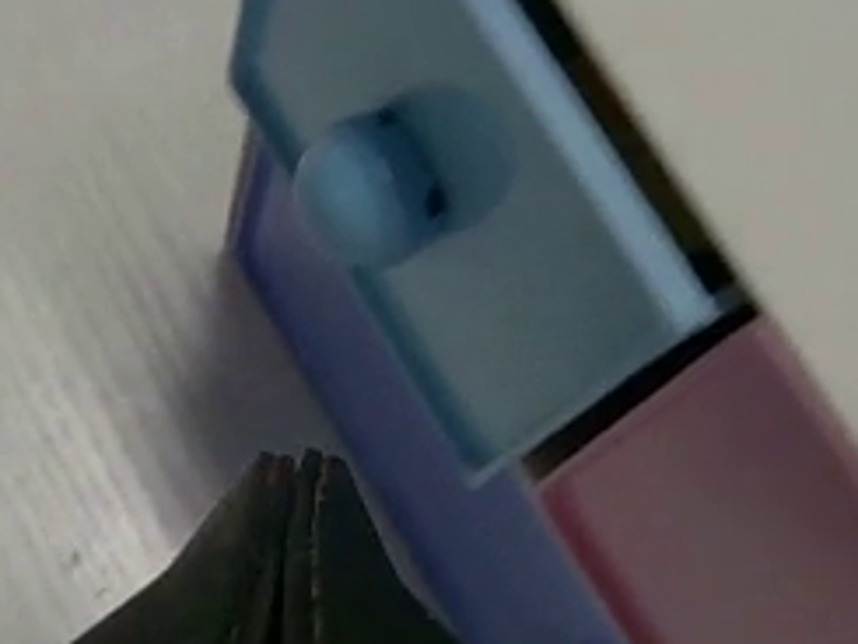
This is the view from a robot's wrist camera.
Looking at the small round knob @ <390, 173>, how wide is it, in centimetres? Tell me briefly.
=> Edge to edge, the small round knob @ <390, 173> spans 1.6 cm.
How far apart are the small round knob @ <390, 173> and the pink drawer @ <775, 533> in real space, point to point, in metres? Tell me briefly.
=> The small round knob @ <390, 173> and the pink drawer @ <775, 533> are 0.060 m apart.
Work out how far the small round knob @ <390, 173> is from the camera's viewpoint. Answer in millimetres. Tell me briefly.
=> The small round knob @ <390, 173> appears at a camera distance of 162 mm.
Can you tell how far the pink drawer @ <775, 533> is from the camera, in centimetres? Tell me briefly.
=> Looking through the camera, the pink drawer @ <775, 533> is about 14.5 cm away.
